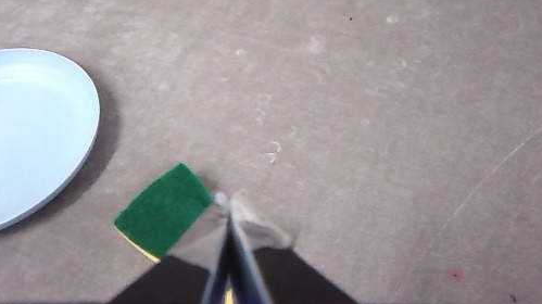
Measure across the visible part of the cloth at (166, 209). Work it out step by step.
True size ~ 6.6 cm
Opposite edges: (133, 243), (199, 177)
Size in the image = sqrt((199 - 133)**2 + (243 - 177)**2) = 93 px
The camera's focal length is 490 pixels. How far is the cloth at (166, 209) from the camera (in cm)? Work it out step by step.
Distance = focal length * true size / size in the image = 490 * 6.6 / 93 = 34.8 cm
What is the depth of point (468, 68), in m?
0.460
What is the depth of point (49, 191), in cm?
40.1
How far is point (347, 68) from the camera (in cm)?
47.3
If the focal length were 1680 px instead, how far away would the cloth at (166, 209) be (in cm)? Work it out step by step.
Distance = focal length * true size / size in the image = 1680 * 6.6 / 93 = 119.2 cm
